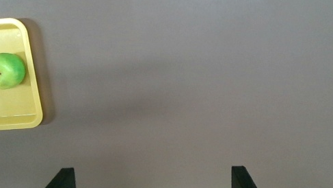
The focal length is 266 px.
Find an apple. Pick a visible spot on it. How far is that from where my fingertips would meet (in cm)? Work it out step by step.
Where the fingertips would meet: pixel (153, 172), depth: about 16.4 cm
Apple: pixel (4, 70), depth: about 57.2 cm
Forward = object depth - fingertip depth = 57.2 - 16.4 = 40.8 cm
Right of the fingertips: about -35.2 cm
Down from the fingertips: about -7.0 cm
Straight-line distance = sqrt(forward^2 + right^2 + down^2) = sqrt(40.8^2 + (-35.2)^2 + (-7.0)^2) = 54.3 cm
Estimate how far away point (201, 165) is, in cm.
68.7
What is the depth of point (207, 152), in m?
0.678
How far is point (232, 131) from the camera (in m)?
0.665
